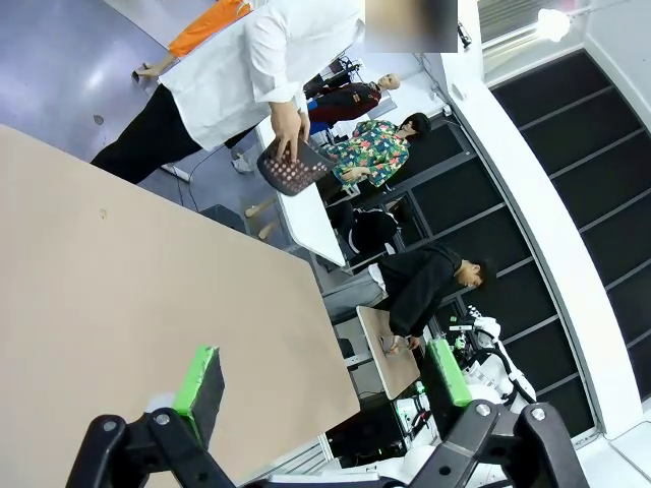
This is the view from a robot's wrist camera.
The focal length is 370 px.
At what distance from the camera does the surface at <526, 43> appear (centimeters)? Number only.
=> 336.3
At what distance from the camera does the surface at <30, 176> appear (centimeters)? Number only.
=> 43.4
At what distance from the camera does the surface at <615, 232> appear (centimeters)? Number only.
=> 312.4
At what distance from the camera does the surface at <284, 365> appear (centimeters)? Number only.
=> 91.0
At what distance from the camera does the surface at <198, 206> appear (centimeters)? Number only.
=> 248.4
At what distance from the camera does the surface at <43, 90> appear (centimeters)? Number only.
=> 141.6
